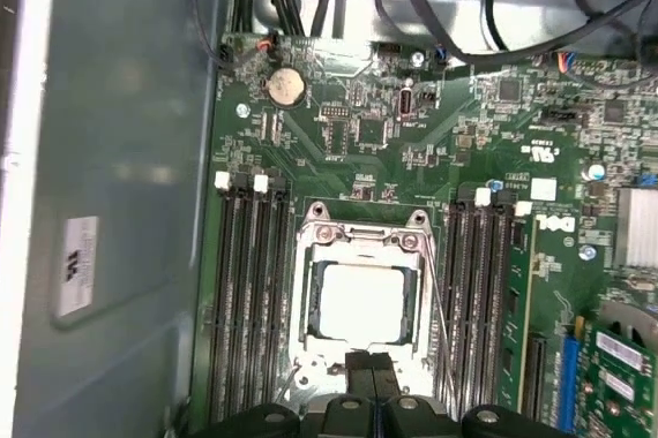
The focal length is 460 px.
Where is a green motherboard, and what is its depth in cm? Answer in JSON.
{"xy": [420, 210], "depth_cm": 25.0}
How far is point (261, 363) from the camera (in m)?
0.25
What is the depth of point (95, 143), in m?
0.15
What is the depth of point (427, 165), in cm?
25.1
